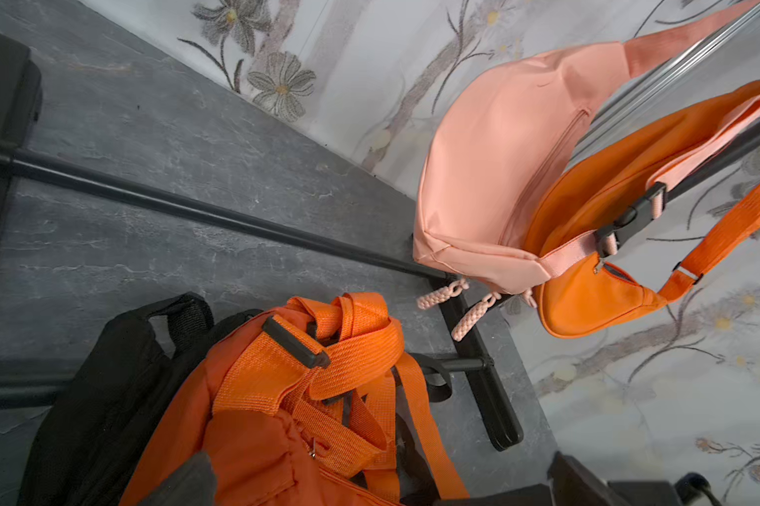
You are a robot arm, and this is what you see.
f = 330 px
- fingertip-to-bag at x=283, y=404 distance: 0.111 metres
